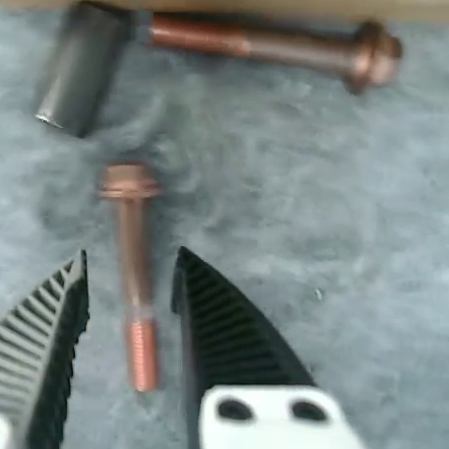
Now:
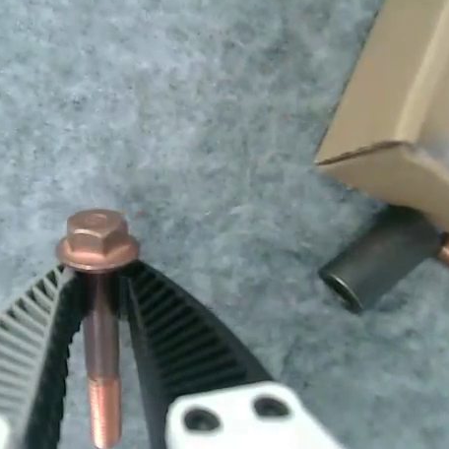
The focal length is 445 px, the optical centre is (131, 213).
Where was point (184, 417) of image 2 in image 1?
on the gripper
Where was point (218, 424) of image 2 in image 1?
on the gripper
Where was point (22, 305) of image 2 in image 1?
on the gripper
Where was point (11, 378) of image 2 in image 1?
on the gripper
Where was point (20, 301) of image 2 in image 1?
on the gripper
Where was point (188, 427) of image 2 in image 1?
on the gripper
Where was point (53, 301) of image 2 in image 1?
on the gripper
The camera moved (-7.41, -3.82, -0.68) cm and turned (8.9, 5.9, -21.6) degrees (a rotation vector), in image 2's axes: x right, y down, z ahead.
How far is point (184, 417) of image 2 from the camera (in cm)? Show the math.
In image 1: it moves with the camera, so can't triangulate
Depth by eye ≈ 7.0 cm
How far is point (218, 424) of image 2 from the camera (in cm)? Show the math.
In image 1: it moves with the camera, so can't triangulate
Depth by eye ≈ 7.0 cm
